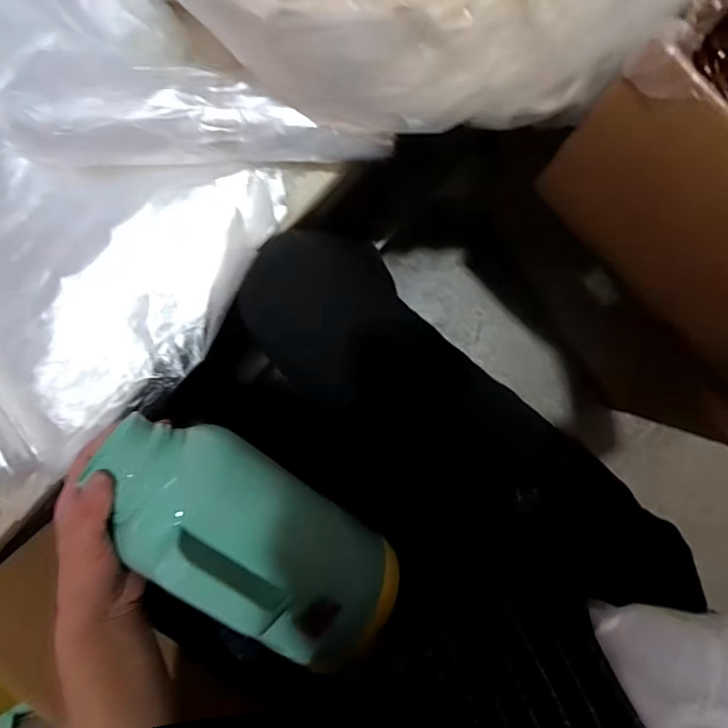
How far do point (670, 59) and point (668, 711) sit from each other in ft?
1.14

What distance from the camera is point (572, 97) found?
400mm

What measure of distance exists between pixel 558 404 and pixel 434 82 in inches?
32.75

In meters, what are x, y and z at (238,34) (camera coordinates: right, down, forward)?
(-0.093, -0.245, 0.388)

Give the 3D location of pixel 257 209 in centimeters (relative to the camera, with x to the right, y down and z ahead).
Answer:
(-10.1, -14.7, 49.6)

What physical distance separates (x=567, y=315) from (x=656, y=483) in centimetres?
38.9

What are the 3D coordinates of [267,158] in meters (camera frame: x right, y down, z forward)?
(-0.088, -0.188, 0.478)

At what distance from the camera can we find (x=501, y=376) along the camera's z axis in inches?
43.18

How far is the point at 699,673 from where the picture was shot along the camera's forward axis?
0.701 feet

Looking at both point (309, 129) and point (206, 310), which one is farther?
point (206, 310)

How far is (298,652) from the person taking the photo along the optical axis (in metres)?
0.43

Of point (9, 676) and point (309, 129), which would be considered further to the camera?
point (9, 676)

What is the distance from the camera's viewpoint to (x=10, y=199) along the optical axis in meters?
0.50

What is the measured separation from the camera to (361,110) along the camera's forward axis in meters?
0.43

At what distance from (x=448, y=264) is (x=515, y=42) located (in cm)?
72.6

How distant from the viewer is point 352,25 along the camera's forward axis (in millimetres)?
365

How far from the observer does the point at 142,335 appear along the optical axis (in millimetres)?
520

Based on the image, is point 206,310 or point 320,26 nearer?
point 320,26

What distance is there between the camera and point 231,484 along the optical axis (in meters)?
0.42

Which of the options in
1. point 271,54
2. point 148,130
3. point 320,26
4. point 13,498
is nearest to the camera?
point 320,26

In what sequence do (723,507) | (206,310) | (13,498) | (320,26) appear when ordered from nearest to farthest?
(320,26) → (206,310) → (13,498) → (723,507)

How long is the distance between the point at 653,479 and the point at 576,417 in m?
0.19

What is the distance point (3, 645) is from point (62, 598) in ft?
1.07
